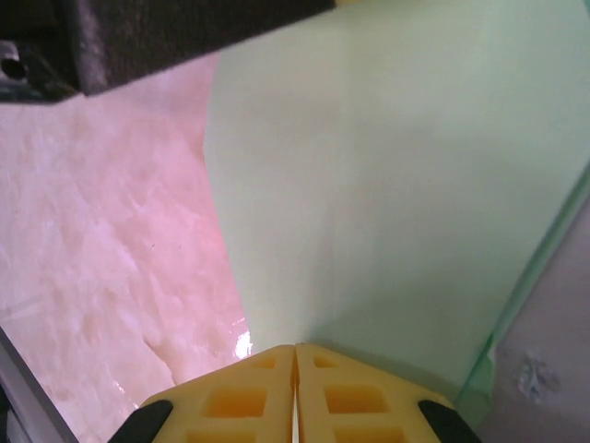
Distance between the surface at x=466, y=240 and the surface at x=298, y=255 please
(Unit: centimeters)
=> I get 4 centimeters.
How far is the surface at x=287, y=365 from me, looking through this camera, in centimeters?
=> Roughly 8 centimeters.
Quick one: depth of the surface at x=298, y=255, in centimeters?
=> 9 centimeters.
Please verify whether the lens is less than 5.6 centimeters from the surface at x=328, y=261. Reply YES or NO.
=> NO
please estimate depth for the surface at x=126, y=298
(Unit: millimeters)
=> It's 146 millimeters away.
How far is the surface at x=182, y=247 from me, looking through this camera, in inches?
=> 5 inches, roughly.
